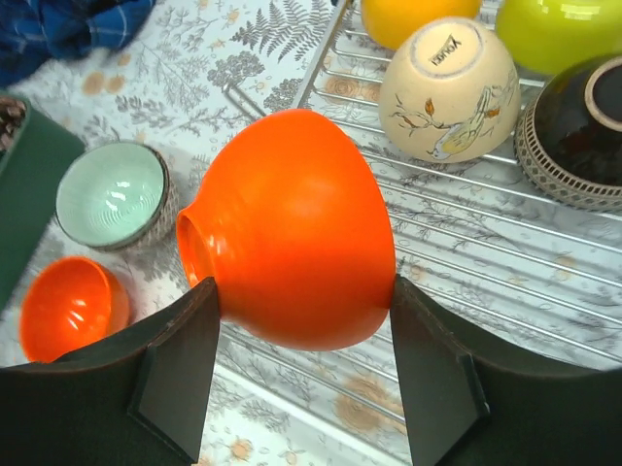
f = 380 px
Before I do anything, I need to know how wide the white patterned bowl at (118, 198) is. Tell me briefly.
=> Around 119 mm, I'd say.
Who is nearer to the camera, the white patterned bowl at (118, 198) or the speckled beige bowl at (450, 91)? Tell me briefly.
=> The speckled beige bowl is closer to the camera.
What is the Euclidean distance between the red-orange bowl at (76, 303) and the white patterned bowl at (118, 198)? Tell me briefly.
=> The distance is about 120 mm.
